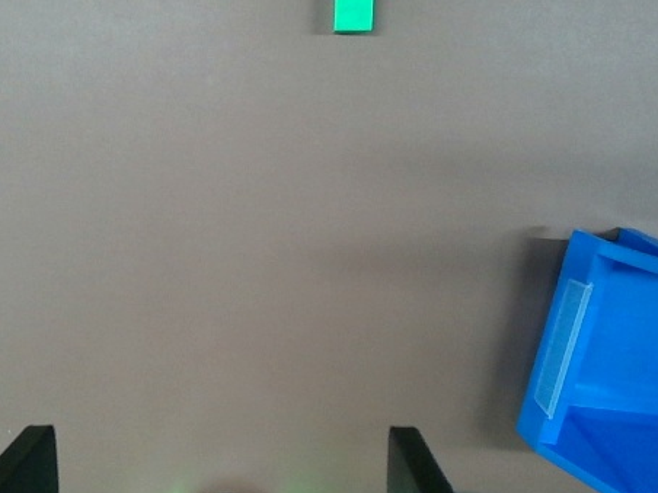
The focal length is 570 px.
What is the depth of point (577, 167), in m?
0.592
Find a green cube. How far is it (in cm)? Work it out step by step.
Pixel: (353, 18)
Edges: (334, 11), (373, 11)
Apparent size = 373 − 334 = 39 px
Real size ≈ 3.7 cm
Distance = focal length × real size ÷ apparent size = 570 × 3.7 ÷ 39 = 54.1 cm
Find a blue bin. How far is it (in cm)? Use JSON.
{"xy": [622, 403], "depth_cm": 66.8}
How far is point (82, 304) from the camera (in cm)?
67.1
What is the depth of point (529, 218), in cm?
61.1
